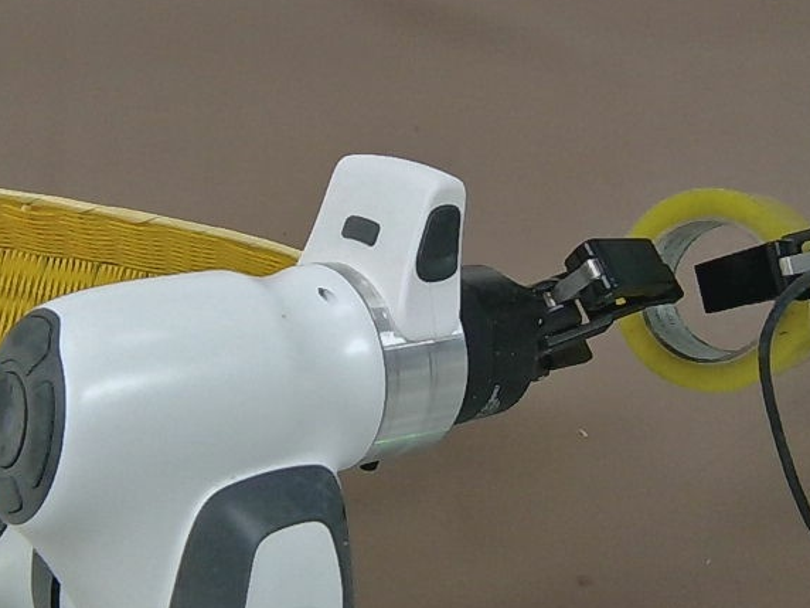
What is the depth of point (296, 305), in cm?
37.8
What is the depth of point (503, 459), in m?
0.86
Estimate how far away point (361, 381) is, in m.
0.38
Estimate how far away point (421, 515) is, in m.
0.85
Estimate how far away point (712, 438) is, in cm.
86.8
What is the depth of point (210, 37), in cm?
91.9
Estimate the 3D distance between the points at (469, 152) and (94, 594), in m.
0.63
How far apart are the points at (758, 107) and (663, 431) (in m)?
0.32
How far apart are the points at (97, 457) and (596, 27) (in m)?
0.73
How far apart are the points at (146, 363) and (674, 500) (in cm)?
63.9
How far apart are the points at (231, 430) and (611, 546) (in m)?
0.59
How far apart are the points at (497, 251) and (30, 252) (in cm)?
41.8
